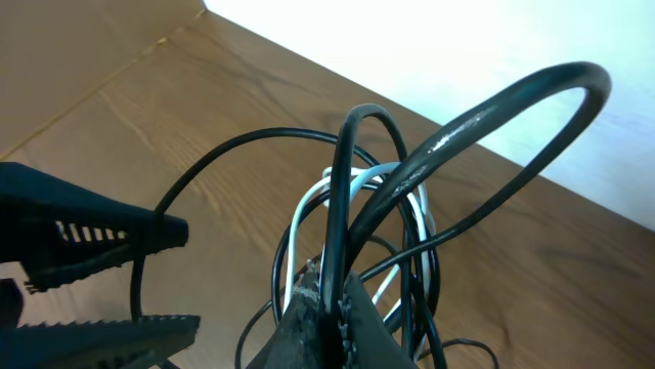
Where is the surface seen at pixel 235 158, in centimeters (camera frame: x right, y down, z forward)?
(-16.1, -4.4, 60.5)

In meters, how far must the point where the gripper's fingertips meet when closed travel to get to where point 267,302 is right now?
0.40

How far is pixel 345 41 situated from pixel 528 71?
301 mm

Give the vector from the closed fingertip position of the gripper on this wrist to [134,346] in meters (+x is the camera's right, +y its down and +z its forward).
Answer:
(-0.068, 0.024, 0.023)

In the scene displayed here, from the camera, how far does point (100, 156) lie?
0.67 m

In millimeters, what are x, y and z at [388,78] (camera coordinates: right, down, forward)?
(110, -179, 570)

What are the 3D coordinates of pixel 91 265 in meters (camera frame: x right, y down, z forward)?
(-0.118, 0.042, 0.166)

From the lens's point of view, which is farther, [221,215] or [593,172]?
[221,215]

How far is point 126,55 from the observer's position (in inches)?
31.34

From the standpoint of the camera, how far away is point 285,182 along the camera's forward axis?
1.836 ft

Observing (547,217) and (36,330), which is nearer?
(36,330)

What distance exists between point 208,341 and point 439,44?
0.51m

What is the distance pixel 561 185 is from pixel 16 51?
3.282 ft

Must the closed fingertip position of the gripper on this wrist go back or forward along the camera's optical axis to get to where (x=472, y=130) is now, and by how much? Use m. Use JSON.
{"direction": "back", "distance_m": 0.017}

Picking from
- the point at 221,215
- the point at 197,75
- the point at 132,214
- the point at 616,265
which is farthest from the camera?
the point at 197,75

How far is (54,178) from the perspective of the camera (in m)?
0.14

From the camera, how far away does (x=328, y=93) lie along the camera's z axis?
0.64 m

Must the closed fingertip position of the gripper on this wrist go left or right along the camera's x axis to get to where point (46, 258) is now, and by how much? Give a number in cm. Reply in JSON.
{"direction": "left", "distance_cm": 13.2}

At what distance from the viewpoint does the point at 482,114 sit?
3.02 inches

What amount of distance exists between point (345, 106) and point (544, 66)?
0.33m

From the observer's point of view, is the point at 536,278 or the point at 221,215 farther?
the point at 221,215

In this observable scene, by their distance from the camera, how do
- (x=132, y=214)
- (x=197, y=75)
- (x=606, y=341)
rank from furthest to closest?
(x=197, y=75), (x=606, y=341), (x=132, y=214)

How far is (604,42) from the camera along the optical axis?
0.31 metres

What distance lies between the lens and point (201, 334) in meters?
0.46

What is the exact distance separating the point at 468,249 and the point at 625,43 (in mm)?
277

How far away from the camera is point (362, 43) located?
547 mm

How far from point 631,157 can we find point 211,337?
565mm
